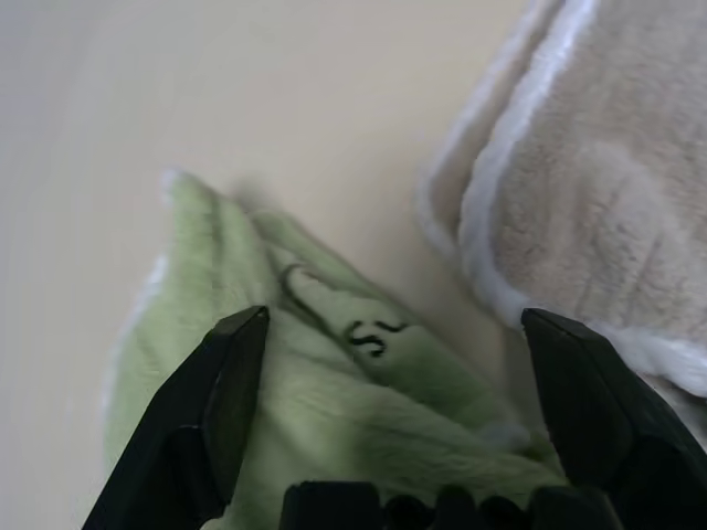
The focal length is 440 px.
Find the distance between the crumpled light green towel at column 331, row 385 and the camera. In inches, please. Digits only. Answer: 5.4
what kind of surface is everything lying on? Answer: it's all on a plain, smooth, off-white surface.
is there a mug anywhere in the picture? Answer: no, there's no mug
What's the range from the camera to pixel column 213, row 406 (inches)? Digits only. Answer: 3.1
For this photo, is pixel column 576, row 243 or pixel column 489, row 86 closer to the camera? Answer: pixel column 576, row 243
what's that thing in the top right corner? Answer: a folded beige towel with white edging
